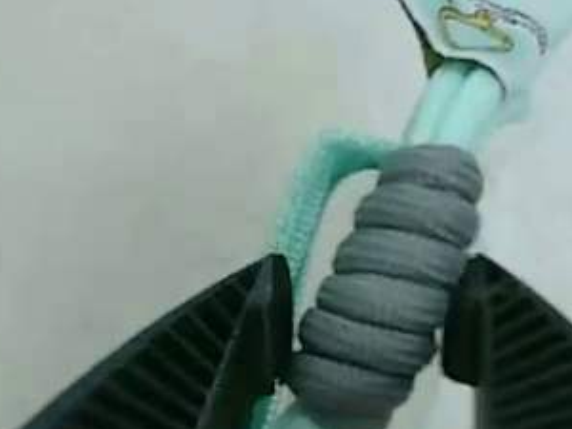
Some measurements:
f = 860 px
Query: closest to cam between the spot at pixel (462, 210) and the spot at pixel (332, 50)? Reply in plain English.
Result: The closer one is the spot at pixel (462, 210).
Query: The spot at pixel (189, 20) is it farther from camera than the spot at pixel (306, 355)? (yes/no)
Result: yes
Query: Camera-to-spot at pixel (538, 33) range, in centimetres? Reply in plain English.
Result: I'd say 15.3 centimetres.
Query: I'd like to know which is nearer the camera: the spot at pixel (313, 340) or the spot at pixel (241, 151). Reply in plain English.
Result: The closer one is the spot at pixel (313, 340).
